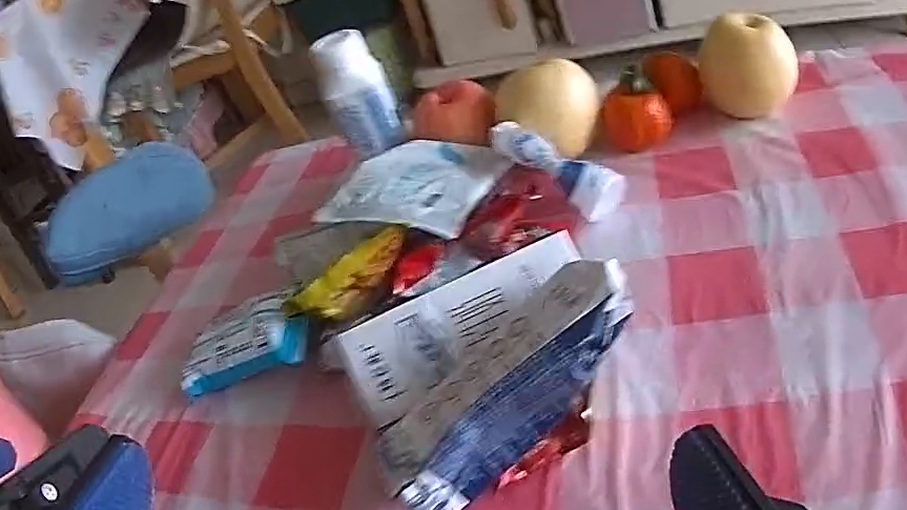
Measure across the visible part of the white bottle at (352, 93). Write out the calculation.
Real size ≈ 5.4 cm
Endpoints: (325, 107), (387, 77)
Size in pixels = √((387 − 325)² + (107 − 77)²) = 69 px
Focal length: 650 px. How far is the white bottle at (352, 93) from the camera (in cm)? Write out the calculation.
Depth = focal length × real size ÷ size in pixels = 650 × 5.4 ÷ 69 = 50.9 cm
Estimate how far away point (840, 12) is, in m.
1.198
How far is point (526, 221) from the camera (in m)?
0.444
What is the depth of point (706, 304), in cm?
32.9
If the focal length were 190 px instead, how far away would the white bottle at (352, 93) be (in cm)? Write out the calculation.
Depth = focal length × real size ÷ size in pixels = 190 × 5.4 ÷ 69 = 14.9 cm
